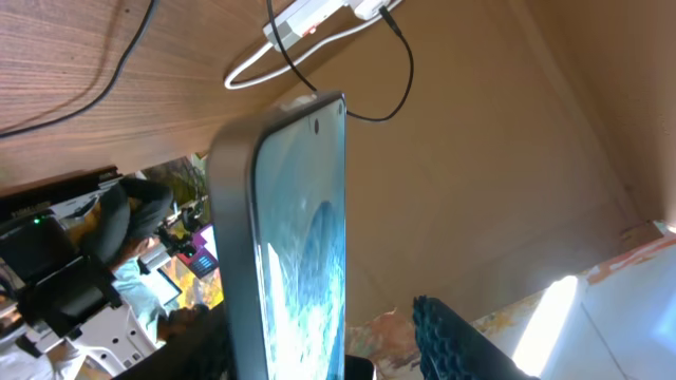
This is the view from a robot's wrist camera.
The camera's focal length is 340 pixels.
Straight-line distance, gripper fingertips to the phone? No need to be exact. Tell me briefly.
My estimate: 5 cm.
